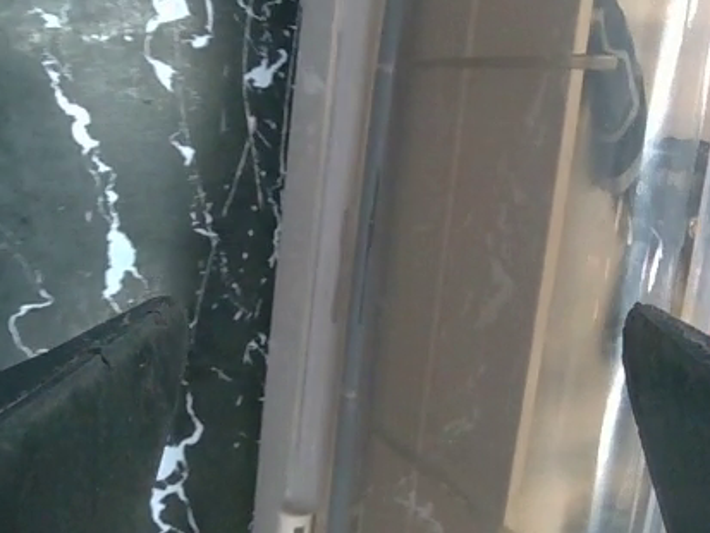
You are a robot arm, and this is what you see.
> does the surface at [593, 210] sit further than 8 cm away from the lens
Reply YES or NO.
YES
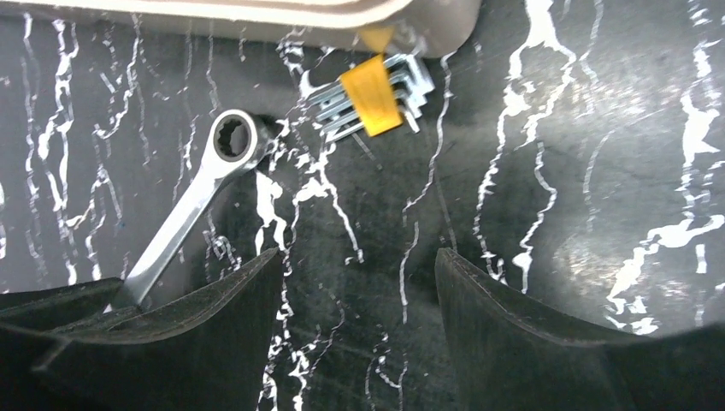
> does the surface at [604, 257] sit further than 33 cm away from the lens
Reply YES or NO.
NO
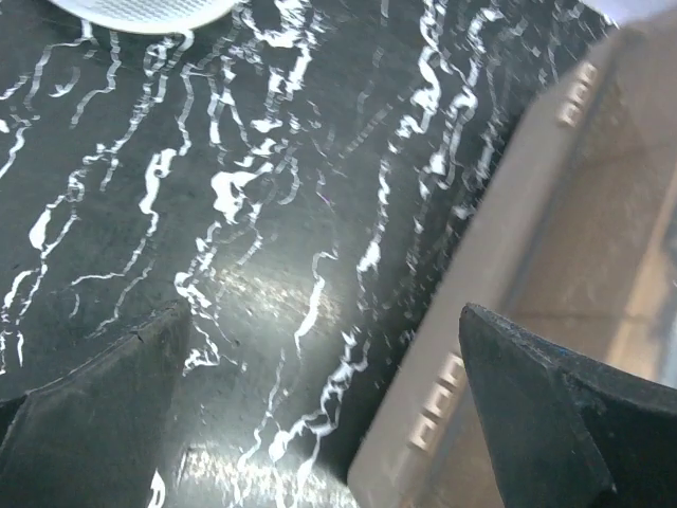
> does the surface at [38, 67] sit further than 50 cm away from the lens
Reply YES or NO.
NO
